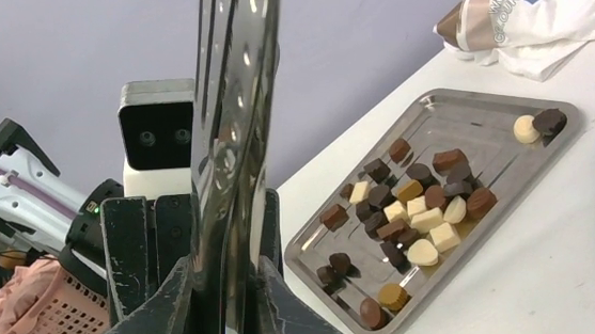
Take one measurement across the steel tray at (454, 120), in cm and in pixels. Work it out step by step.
True span ≈ 34.8 cm
Edge pixels: (327, 305), (517, 97)
Apparent span = sqrt((517 - 327)^2 + (305 - 97)^2) = 282 px
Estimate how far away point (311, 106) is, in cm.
82.9
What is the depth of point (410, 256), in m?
0.523
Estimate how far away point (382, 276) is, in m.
0.557
